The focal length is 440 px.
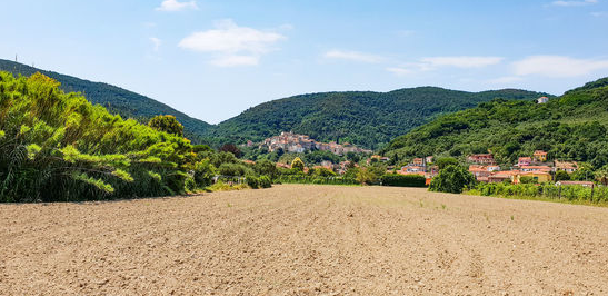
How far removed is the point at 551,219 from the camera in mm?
13336

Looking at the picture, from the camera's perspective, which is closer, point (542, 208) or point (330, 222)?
point (330, 222)

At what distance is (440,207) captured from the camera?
18.0 metres

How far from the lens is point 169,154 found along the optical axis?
59.7ft

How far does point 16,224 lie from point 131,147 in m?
9.24

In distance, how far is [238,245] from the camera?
21.8 feet

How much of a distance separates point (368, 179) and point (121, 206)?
5721cm

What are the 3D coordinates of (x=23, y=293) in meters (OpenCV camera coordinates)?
(-2.39, 1.24, 3.83)

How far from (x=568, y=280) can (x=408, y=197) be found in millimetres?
22486

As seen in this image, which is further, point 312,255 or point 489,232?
point 489,232

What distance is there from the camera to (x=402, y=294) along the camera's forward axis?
4.29 meters

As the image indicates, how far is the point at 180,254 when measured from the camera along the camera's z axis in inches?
228

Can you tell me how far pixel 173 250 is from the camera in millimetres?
5996

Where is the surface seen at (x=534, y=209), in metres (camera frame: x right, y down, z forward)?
(9.55, 2.56, 18.10)

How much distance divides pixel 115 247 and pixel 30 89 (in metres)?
8.68

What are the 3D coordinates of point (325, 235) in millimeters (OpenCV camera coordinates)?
(395, 1621, 8185)

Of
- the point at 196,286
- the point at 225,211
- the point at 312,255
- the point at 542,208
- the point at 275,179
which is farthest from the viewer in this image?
the point at 275,179

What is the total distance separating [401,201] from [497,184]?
16.3 metres

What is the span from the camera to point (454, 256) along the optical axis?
252 inches

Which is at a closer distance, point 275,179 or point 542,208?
point 542,208

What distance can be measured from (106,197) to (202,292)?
11.3 metres

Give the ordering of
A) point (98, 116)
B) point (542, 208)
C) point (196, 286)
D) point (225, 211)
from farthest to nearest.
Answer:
point (542, 208)
point (98, 116)
point (225, 211)
point (196, 286)

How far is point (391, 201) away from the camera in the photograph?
21.3 metres
